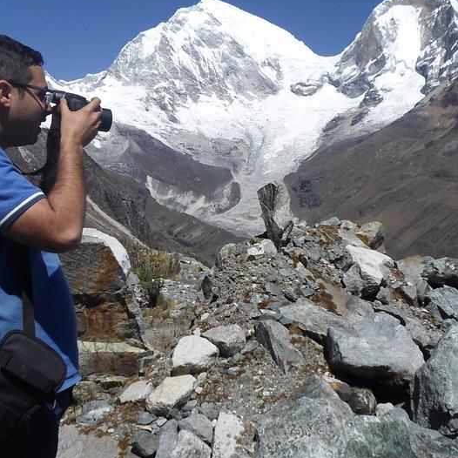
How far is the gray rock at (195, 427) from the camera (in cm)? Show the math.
Edges: (180, 420), (213, 439)
Real size ≈ 24.5 cm
Apparent size = √((213 − 180)² + (439 − 420)²) = 38 px
Focal length ≈ 540 px
Depth = focal length × real size ÷ apparent size = 540 × 24.5 ÷ 38 = 348.2 cm
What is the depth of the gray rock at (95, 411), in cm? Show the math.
Edges: (81, 410), (114, 410)
Real size ≈ 23.9 cm
Apparent size = 114 − 81 = 33 px
Depth = focal length × real size ÷ apparent size = 540 × 23.9 ÷ 33 = 391.1 cm
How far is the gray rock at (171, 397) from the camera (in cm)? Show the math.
Edges: (150, 412), (191, 375)
Real size ≈ 39.7 cm
Apparent size = √((191 − 150)² + (412 − 375)²) = 55 px
Depth = focal length × real size ÷ apparent size = 540 × 39.7 ÷ 55 = 389.8 cm
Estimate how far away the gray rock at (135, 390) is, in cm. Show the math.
Edges: (119, 395), (153, 389)
Real size ≈ 25.5 cm
Apparent size = √((153 − 119)² + (395 − 389)²) = 35 px
Depth = focal length × real size ÷ apparent size = 540 × 25.5 ÷ 35 = 393.4 cm
